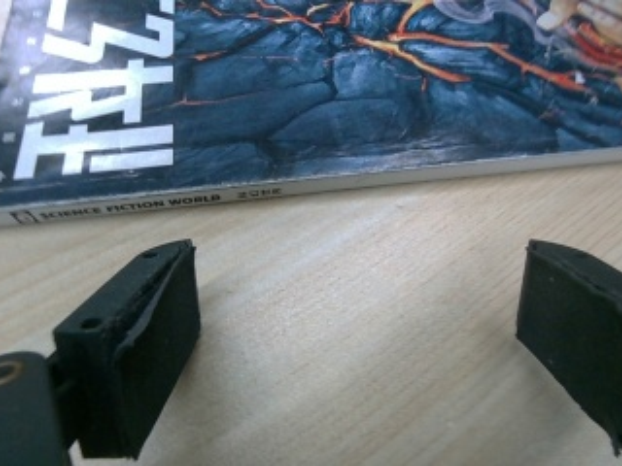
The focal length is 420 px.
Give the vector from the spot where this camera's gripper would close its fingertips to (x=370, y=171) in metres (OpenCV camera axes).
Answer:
(0.005, -0.027, 0.018)

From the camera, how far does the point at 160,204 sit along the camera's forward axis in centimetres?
12.6

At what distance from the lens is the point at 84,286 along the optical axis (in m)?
0.114

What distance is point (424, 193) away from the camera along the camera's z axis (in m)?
0.137

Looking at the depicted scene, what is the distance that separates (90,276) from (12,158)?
0.148ft

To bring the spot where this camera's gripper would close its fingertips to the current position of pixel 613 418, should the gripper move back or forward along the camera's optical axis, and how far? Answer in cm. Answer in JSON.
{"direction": "back", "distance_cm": 5.0}

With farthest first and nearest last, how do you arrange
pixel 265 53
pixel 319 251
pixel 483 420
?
pixel 265 53, pixel 319 251, pixel 483 420

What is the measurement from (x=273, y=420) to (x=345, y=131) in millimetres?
89

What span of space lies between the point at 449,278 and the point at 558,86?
0.092m

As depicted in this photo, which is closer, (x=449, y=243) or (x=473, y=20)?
(x=449, y=243)

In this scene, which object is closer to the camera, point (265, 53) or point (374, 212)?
point (374, 212)

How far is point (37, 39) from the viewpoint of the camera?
0.495ft

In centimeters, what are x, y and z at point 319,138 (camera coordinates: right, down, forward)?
(0.3, -3.0, 13.7)

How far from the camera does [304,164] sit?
13.1 cm

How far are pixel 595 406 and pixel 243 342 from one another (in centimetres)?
7.7

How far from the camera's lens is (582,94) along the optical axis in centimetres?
15.3

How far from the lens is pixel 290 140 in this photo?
0.444 ft

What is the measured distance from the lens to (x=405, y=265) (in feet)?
0.405

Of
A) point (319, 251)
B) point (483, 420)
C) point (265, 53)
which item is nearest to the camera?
point (483, 420)

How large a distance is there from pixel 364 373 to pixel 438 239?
0.155ft

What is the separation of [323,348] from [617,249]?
0.100 meters

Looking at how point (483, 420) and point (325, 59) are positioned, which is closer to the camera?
point (483, 420)

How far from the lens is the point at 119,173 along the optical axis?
0.126m

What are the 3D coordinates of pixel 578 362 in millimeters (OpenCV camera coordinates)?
(46, 22, 71)

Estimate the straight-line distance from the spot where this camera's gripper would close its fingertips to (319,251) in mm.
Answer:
16

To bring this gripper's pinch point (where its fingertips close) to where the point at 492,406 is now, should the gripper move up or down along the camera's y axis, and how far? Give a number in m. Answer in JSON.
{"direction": "down", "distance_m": 0.037}

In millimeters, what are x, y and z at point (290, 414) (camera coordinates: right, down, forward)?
(-5, 44, 102)
